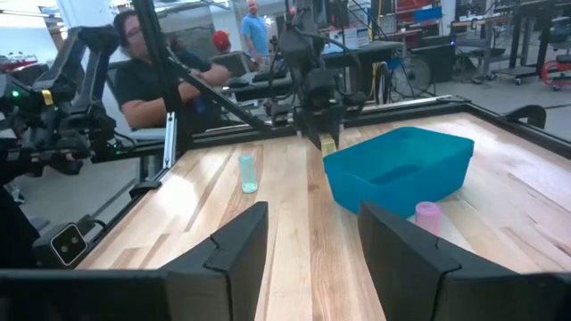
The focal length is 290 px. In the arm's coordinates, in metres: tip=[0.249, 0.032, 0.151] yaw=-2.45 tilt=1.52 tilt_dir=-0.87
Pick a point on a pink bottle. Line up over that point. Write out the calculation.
Pink bottle: pixel (426, 217)
Going straight down, the gripper lands: below the image
Offset right in the image ≈ 0.113 m
Offset up in the image ≈ 0.144 m
Image right, in the arm's axes = (cos(yaw), sin(yaw)) = (cos(-2.45), sin(-2.45)) = (-0.770, -0.638)
Image up, in the arm's axes = (-sin(yaw), cos(yaw)) = (0.638, -0.770)
Move = offset right · image right + offset up · image up = 0.113 · (-0.770, -0.638) + 0.144 · (0.638, -0.770) = (0.005, -0.183) m
Target = tip + move = (0.249, 0.032) + (0.005, -0.183) = (0.254, -0.151) m
Length of the move = √(0.005² + (-0.183)²) = 0.183 m
Lined up before the move (within 0.02 m)? 0.183 ≥ 0.02, so no
